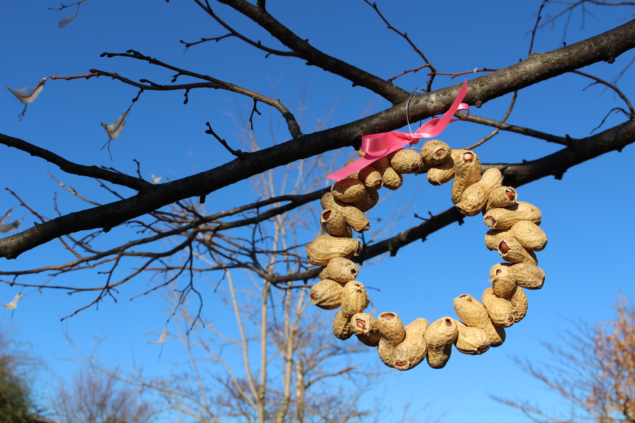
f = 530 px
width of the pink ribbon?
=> 0.011 m.
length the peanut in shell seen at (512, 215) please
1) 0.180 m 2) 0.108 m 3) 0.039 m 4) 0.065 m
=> 3
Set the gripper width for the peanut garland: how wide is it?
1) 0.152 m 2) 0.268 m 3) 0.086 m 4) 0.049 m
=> 1
